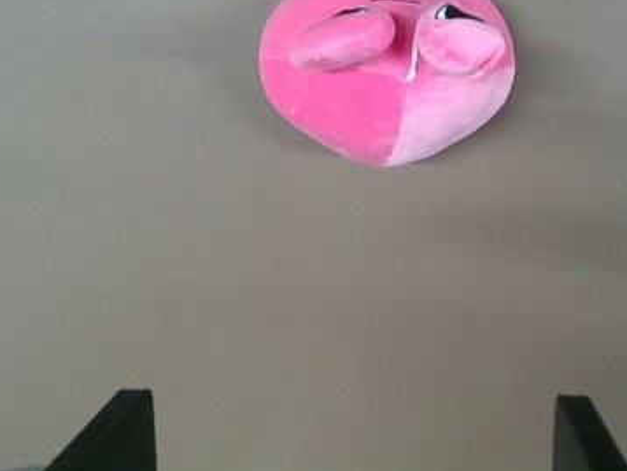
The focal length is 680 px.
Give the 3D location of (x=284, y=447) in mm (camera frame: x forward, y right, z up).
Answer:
(697, -26, -208)

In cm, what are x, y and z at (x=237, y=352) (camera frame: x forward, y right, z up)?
(66.9, -7.0, -11.0)

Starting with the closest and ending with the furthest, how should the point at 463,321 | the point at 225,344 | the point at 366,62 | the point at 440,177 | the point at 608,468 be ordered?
the point at 608,468 → the point at 366,62 → the point at 440,177 → the point at 463,321 → the point at 225,344

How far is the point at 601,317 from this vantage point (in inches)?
23.79

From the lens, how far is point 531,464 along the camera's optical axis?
0.664 metres

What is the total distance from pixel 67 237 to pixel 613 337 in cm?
51.2

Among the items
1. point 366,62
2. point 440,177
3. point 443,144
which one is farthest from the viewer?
point 440,177

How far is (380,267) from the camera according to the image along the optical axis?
619 mm

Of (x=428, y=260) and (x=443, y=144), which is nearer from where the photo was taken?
(x=443, y=144)

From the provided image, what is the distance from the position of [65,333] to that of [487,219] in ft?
1.361

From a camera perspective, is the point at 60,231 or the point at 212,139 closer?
the point at 212,139

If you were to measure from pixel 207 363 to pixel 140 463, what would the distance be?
1.736 feet

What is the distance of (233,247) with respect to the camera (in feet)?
2.079

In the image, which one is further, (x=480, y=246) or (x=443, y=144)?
(x=480, y=246)

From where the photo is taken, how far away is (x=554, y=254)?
1.941 feet

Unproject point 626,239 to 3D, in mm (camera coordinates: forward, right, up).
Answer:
(577, 278, -4)

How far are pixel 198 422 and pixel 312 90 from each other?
38.9cm

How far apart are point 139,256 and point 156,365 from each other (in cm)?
11.1

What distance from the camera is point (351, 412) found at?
673 mm

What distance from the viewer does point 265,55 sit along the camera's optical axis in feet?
1.646

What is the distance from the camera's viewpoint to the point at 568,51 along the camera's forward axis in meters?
0.534

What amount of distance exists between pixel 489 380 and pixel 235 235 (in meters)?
0.274

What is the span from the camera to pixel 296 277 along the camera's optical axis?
0.635 meters
